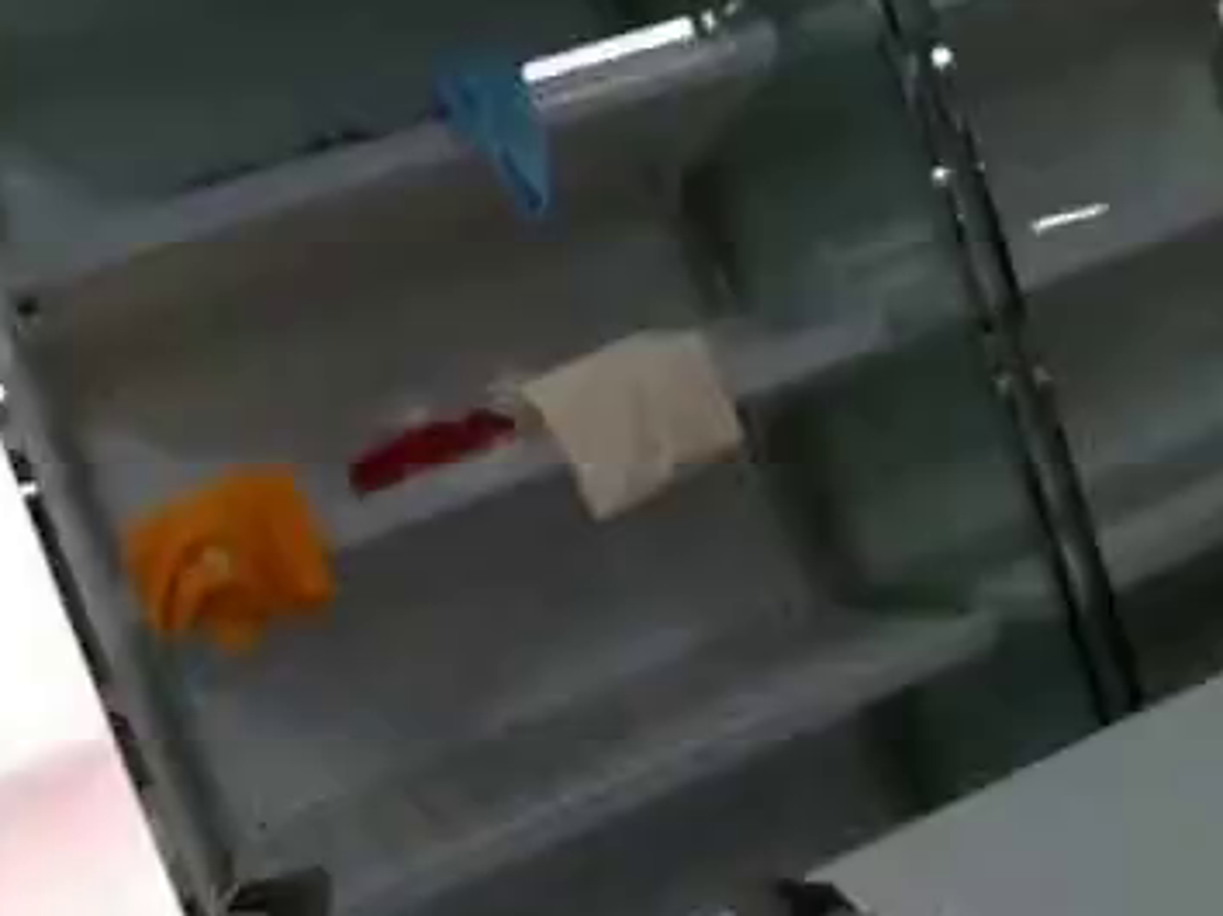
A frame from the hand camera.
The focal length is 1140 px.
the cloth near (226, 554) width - 174 millimetres
